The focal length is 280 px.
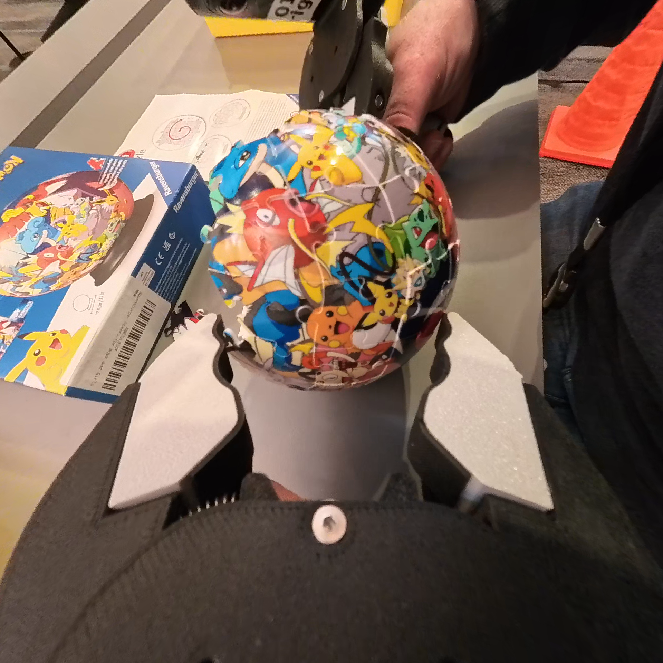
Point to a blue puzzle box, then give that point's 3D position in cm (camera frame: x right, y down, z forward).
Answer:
[89,258], at (-17.2, -5.2, 19.8)

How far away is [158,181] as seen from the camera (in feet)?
0.726

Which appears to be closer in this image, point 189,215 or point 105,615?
point 105,615

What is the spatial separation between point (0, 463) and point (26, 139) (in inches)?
16.29

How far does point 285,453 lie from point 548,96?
1905 millimetres

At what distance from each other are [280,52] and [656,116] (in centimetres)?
42.0

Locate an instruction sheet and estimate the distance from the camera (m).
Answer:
[201,125], 0.326 m

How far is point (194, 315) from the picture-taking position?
0.733 feet

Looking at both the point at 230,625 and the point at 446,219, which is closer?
the point at 230,625

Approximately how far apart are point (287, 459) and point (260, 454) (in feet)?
0.062

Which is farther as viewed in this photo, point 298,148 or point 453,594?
point 298,148

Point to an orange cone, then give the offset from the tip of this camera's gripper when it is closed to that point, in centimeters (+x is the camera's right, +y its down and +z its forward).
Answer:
[609, 89], offset (90.3, -77.3, 76.0)

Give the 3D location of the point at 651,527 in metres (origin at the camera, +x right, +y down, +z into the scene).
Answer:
(0.172, 0.105, 0.150)

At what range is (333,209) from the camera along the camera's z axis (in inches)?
3.33

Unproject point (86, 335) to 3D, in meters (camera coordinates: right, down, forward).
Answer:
(-0.152, 0.002, 0.173)

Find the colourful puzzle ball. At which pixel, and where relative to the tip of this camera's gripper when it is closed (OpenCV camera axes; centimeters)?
(330, 251), offset (-0.1, -1.4, -5.7)

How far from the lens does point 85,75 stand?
16.13 inches

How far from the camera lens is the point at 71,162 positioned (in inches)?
9.42

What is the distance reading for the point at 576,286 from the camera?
19.4 centimetres

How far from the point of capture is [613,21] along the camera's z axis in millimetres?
194

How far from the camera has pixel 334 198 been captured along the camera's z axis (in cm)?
8.5
